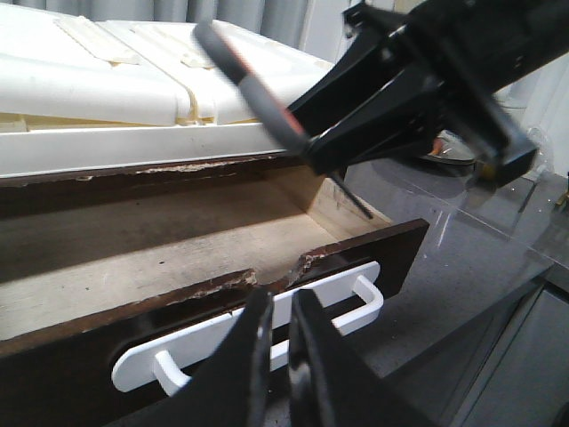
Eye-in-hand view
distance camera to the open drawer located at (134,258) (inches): 13.4
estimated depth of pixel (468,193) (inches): 38.0
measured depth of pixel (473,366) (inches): 35.1
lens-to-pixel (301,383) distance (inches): 3.3
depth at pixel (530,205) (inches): 38.3
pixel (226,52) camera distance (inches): 7.1
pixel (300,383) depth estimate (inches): 3.4
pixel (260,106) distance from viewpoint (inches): 7.3
